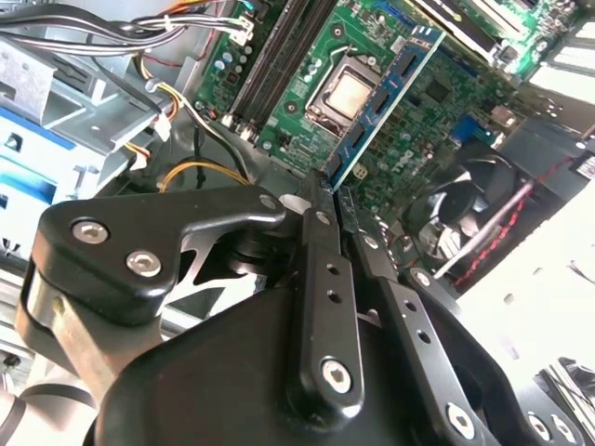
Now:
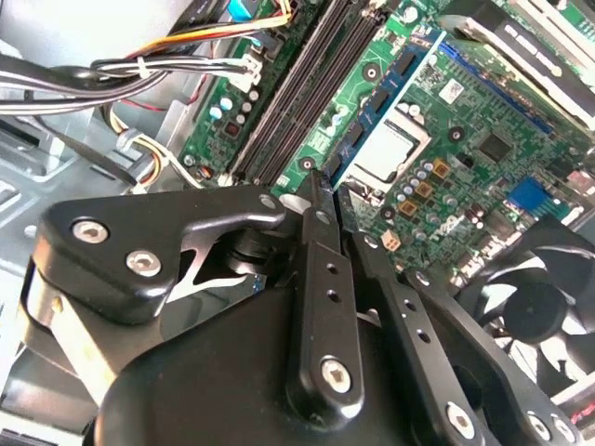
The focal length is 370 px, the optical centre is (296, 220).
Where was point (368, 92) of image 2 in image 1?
[336, 47]
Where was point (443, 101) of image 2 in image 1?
[394, 54]
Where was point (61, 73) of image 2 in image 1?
[112, 25]
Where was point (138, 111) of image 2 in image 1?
[160, 67]
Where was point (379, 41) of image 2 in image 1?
[342, 6]
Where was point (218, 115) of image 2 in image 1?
[222, 67]
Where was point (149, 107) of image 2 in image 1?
[167, 64]
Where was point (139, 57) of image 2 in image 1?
[166, 14]
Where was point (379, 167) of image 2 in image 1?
[346, 107]
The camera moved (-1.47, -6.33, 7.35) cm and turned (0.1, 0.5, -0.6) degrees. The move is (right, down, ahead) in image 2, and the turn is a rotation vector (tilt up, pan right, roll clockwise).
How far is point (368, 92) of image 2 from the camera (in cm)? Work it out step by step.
Same point in image 1: (336, 47)
Lens distortion: small
Without the rotation = (336, 47) rotated by (-0.1, -0.5, 0.6) degrees = (335, 48)
Shift in y = 48 - 92 = -44 px
Pixels from centre = 48 - 220 = -172 px
Depth = (focal length * move down - pixels from centre * move ahead) / shift = (370 * (-6.33) - (-172) * 7.35) / (-44) = (-2342.1 - (-1264.2)) / (-44) = -1077.9 / (-44) = 24.5 cm
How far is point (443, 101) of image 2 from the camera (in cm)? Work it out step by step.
Same point in image 1: (394, 54)
Lens distortion: small
Without the rotation = (394, 54) rotated by (-0.1, -0.5, 0.6) degrees = (392, 56)
Shift in x = 392 - 443 = -51 px
Pixels from centre = 392 - 296 = 96 px
Depth = (focal length * move right - pixels from centre * move ahead) / shift = (370 * (-1.47) - 96 * 7.35) / (-51) = (-543.9 - 705.6) / (-51) = -1249.5 / (-51) = 24.5 cm
